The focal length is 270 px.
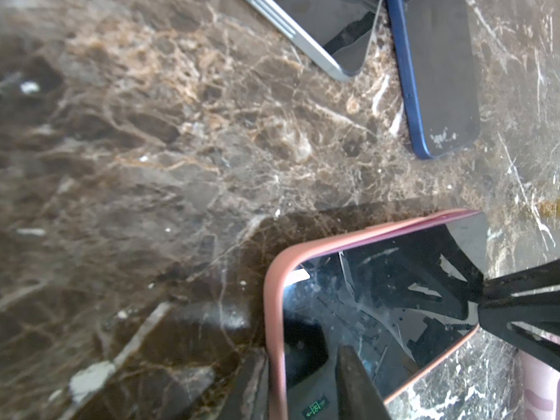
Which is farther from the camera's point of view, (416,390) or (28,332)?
(416,390)

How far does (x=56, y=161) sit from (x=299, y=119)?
0.251 ft

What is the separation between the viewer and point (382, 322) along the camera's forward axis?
11.5 centimetres

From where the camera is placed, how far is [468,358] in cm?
17.6

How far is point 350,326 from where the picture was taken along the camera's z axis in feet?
0.34

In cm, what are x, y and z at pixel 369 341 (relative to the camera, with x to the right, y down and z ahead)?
(3.8, 5.1, 11.1)

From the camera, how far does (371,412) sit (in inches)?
2.49

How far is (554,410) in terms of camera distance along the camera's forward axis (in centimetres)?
19.8

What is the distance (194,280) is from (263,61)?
76mm

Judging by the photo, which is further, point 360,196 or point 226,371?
point 360,196

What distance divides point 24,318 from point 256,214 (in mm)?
64

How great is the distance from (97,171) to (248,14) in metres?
0.07

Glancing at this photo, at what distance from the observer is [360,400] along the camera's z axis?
6.8 centimetres

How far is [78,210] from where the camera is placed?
2.95 inches

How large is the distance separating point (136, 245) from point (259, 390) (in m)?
0.05

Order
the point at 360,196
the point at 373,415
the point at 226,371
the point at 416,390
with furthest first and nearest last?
the point at 416,390 > the point at 360,196 > the point at 226,371 > the point at 373,415

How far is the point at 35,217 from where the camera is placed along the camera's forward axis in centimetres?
7.1

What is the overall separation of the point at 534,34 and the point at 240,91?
12.99 inches

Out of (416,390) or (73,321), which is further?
(416,390)

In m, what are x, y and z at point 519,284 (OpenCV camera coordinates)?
(0.140, 0.041, 0.148)

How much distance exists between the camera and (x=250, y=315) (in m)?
0.10

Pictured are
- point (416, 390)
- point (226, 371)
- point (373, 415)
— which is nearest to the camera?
point (373, 415)

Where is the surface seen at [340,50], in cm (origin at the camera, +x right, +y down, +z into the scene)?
(2.6, -6.2, 11.1)
